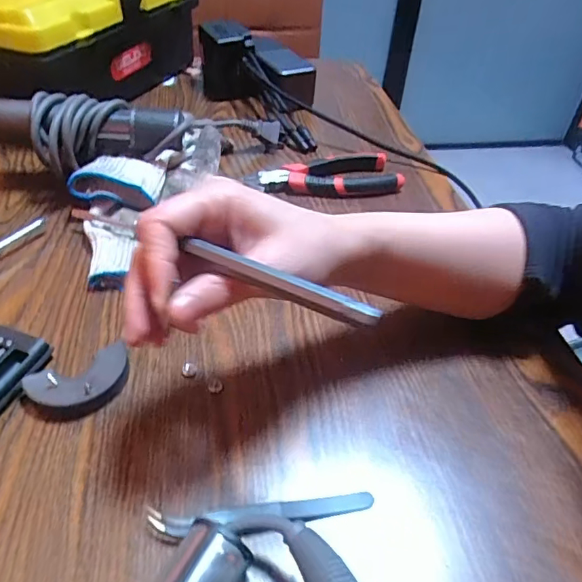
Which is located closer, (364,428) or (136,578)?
(136,578)

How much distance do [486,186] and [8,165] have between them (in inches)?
76.76

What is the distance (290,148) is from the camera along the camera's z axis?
55.8 cm

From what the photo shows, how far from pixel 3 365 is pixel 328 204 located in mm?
312

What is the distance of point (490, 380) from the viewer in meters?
0.332

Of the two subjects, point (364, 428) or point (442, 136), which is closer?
point (364, 428)

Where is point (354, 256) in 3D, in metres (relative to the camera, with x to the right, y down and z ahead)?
(0.034, -0.019, 0.266)

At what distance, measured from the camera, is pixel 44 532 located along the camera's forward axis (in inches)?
9.77

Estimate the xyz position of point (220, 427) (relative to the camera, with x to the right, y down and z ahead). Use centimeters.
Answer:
(-4.3, 8.3, 29.9)

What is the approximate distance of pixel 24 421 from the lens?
0.291 metres

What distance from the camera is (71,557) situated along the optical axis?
0.240m

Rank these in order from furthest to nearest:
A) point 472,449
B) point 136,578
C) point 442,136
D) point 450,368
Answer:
point 442,136, point 450,368, point 472,449, point 136,578

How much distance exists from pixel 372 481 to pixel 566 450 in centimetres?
12.3

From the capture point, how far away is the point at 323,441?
0.295 meters

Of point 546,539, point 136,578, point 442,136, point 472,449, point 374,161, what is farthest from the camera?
point 442,136

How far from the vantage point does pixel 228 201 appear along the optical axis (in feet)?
0.754

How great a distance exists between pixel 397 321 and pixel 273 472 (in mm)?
139

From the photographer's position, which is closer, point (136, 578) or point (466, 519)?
point (136, 578)

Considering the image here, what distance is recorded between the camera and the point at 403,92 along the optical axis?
88.62 inches

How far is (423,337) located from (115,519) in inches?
8.89

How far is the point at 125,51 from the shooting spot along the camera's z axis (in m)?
0.580

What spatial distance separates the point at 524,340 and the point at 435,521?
148 millimetres

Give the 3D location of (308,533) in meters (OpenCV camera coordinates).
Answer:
(0.008, 0.107, 0.219)
